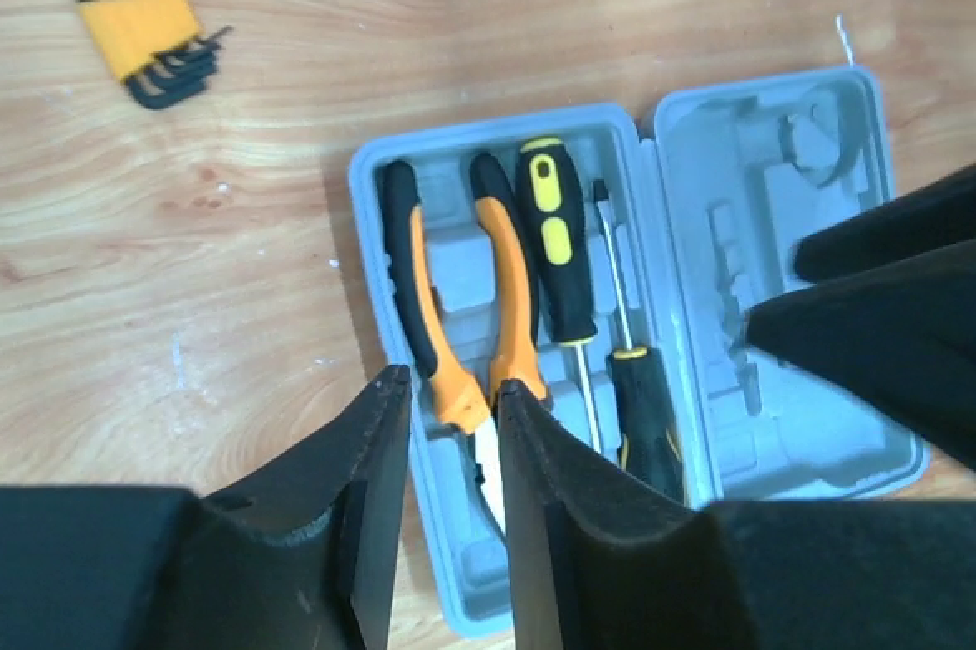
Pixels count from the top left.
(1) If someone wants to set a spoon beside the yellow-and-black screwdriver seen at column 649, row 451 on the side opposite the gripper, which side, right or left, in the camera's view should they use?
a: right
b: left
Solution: a
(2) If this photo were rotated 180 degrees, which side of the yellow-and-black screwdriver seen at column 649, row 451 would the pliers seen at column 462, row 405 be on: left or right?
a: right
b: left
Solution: a
